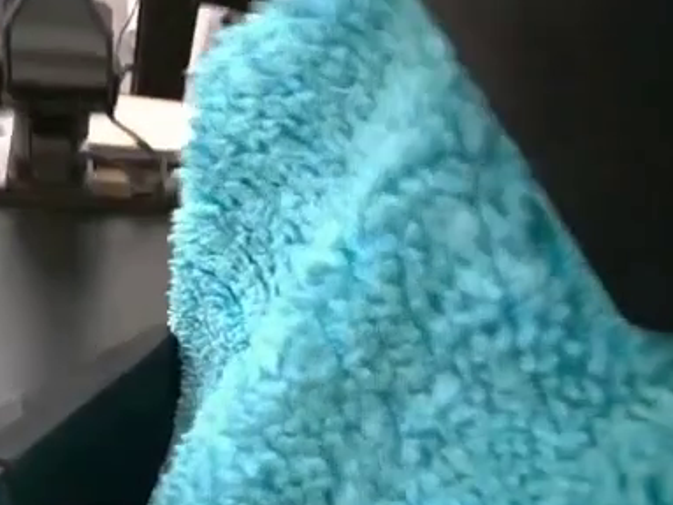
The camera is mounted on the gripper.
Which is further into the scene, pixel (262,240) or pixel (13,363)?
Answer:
pixel (13,363)
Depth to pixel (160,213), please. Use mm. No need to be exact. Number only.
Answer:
509
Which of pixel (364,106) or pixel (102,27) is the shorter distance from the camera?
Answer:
pixel (364,106)
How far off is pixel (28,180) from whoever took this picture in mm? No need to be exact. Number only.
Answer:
462
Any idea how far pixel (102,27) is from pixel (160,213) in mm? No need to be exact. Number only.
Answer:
168
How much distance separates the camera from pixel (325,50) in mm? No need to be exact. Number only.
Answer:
72
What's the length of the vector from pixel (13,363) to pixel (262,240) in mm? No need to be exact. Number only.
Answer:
361
